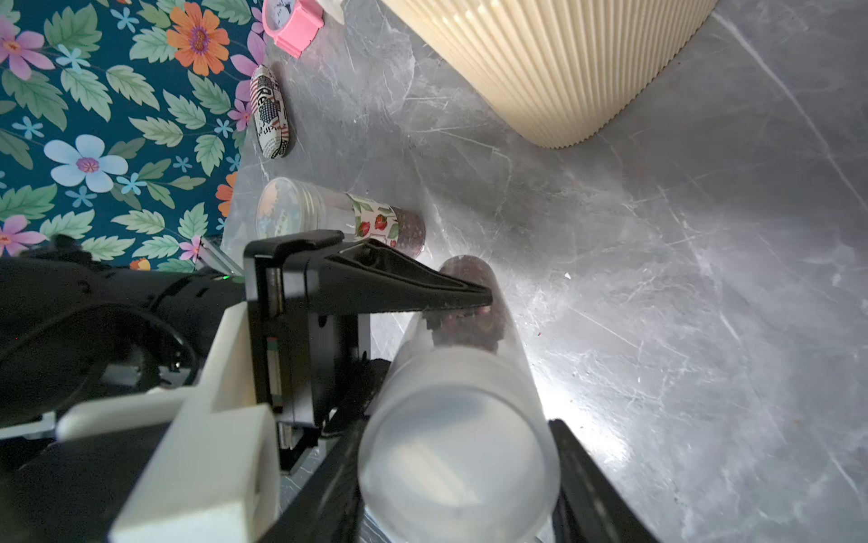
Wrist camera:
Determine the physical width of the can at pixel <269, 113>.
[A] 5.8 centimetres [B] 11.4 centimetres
A
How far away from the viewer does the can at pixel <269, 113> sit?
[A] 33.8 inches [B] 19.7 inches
B
